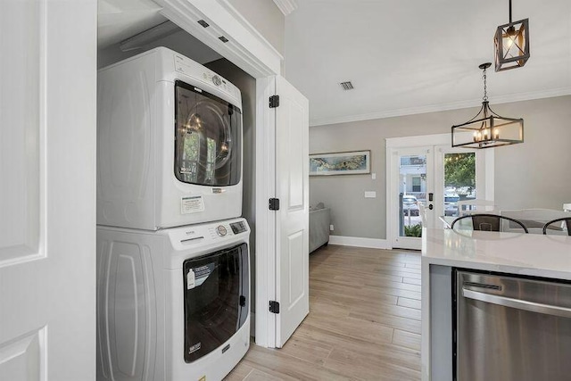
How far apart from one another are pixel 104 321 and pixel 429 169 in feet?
16.6

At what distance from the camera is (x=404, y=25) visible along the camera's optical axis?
8.06ft

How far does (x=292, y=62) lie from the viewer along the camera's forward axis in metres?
3.15

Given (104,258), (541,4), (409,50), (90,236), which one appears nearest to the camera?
(90,236)

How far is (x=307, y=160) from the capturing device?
7.79ft

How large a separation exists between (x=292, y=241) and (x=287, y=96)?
44.5 inches

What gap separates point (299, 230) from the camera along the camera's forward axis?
2193 mm

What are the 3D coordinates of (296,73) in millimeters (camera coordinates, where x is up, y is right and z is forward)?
(1557, 149, 3461)

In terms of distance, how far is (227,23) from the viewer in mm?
1401

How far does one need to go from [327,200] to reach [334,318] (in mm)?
3402

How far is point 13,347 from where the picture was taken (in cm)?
60

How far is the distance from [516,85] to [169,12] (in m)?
4.75

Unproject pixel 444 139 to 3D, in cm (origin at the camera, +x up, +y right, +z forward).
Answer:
(90, 283, 461)

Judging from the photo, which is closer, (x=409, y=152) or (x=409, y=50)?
(x=409, y=50)

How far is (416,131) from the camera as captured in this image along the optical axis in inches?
190

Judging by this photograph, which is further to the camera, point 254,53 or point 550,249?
point 254,53

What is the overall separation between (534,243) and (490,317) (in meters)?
0.66

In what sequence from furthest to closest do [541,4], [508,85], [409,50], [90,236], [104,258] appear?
[508,85] → [409,50] → [541,4] → [104,258] → [90,236]

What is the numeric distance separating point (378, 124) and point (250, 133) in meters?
3.85

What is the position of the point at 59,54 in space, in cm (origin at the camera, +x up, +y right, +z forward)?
(35, -59, 68)

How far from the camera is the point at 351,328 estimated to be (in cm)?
213

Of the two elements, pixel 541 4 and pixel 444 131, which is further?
pixel 444 131

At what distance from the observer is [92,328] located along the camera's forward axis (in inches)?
30.1
